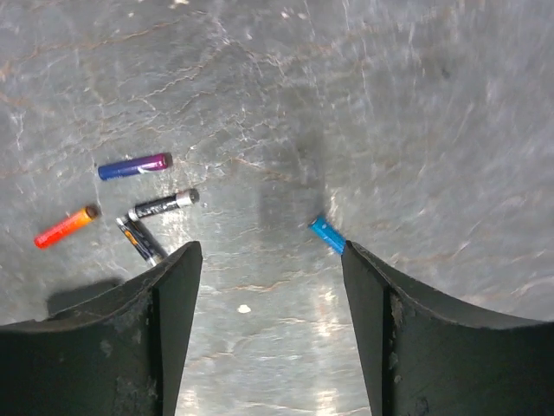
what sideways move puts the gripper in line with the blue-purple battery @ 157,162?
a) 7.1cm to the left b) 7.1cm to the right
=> a
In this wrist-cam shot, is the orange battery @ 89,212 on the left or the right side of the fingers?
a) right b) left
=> b
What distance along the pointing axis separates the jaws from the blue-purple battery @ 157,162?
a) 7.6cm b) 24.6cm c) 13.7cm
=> a
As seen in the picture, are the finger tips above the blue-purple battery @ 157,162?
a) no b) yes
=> a
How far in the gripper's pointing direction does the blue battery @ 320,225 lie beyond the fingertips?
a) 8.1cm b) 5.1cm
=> b
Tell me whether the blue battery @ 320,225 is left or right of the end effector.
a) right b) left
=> a
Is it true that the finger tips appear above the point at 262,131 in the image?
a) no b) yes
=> a
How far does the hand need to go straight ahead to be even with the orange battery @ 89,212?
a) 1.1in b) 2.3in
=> b
